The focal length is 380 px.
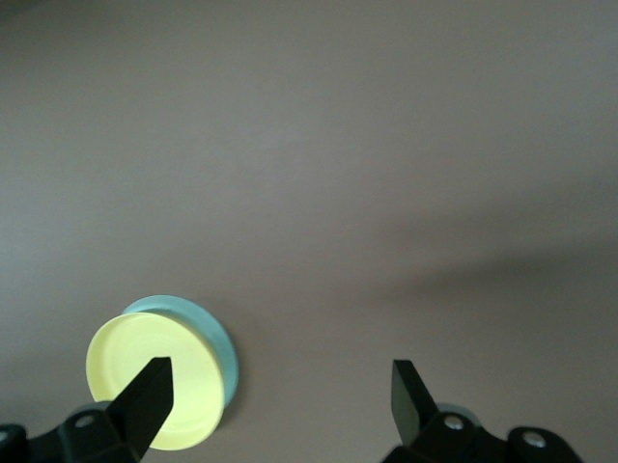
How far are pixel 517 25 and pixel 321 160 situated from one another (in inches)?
8.81

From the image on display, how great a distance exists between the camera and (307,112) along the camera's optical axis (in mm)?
400

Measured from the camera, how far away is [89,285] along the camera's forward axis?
49.7 centimetres

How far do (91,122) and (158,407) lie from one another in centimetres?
43.8

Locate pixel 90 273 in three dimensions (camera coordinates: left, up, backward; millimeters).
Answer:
(294, -54, -493)

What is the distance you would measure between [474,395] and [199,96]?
1.493ft

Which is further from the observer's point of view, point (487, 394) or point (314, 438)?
point (314, 438)

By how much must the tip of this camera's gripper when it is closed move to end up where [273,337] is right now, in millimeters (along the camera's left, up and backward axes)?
(35, -66, -286)

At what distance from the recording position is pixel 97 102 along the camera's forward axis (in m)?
0.45

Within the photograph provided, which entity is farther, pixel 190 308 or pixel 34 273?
pixel 34 273

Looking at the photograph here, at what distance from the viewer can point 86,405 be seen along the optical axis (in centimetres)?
53.0

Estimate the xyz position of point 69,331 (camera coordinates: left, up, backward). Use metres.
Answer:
(0.338, -0.137, -0.516)

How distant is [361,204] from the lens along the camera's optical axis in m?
0.40

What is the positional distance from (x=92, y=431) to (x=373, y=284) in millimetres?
338

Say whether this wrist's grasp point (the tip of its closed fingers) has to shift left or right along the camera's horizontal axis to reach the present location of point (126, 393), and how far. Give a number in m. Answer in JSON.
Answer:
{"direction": "left", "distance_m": 0.049}

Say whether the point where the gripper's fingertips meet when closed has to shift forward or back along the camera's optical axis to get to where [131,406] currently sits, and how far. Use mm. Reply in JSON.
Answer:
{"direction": "back", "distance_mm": 49}

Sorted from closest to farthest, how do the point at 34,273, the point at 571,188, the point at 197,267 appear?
the point at 571,188, the point at 197,267, the point at 34,273

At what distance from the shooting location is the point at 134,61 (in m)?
0.43

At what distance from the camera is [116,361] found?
0.47m

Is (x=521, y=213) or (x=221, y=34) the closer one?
(x=521, y=213)

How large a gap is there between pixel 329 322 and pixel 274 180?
174 millimetres

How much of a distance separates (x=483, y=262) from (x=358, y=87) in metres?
0.22

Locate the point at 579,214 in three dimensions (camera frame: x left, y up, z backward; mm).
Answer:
(-260, 18, -358)

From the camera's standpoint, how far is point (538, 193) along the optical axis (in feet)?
1.19

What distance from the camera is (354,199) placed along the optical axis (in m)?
0.40

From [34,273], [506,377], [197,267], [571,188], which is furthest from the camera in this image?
[34,273]

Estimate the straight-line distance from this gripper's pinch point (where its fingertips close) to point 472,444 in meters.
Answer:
0.09
